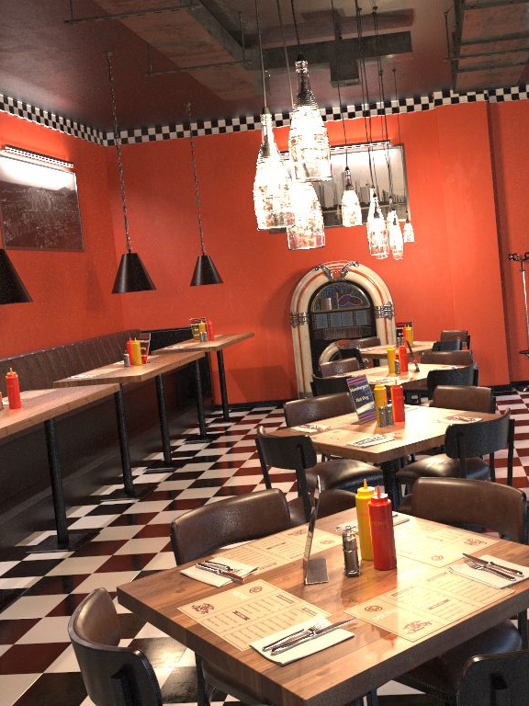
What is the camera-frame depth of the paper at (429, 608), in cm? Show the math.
Opposite edges: (347, 611), (512, 591)
Physical size across the view ~ 42.6 cm
Size in pixels = sqrt((512 - 347)**2 + (611 - 591)**2) = 166 px
Focal length ~ 810 px
Distance = focal length * physical size / size in pixels = 810 * 42.6 / 166 = 207.9 cm
